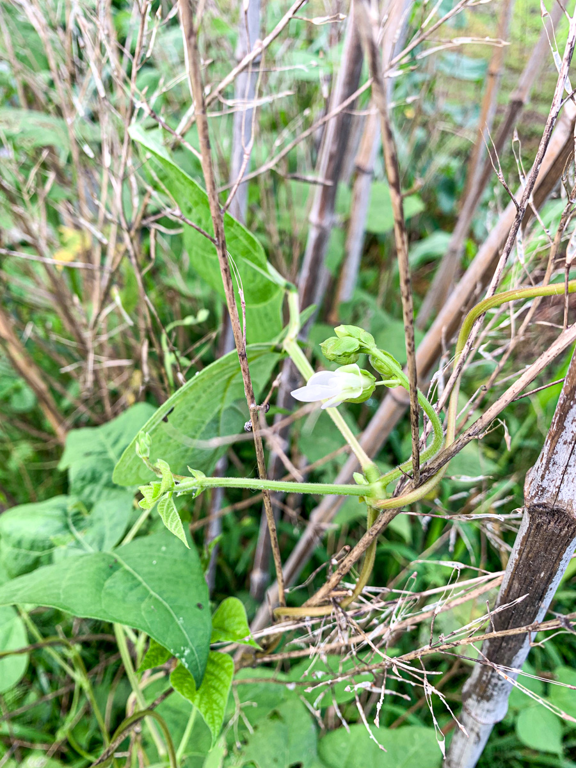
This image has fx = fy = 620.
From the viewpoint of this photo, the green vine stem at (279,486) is 0.206 metres away.
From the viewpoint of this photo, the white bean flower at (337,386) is 0.200 metres away.
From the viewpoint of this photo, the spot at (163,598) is 0.282 metres away.
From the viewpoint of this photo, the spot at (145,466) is 0.267 metres away.
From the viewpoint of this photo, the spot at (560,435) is 0.204 metres away.
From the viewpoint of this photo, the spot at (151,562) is 0.306 metres away.
